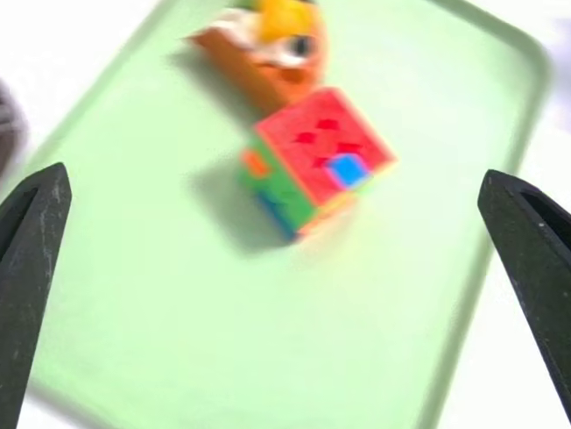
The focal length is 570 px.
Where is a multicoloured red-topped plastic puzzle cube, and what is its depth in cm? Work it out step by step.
Position in the image: (317, 153)
Opposite edges: (258, 199), (360, 118)
Size in pixels = √((360 - 258)² + (199 - 118)²) = 130 px
True size ≈ 7.4 cm
Distance = focal length × true size / size in pixels = 570 × 7.4 / 130 = 32.4 cm
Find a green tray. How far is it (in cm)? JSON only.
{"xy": [251, 353], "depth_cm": 31.0}
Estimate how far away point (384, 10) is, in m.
0.427
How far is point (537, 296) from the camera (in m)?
0.103
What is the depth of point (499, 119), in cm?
40.3
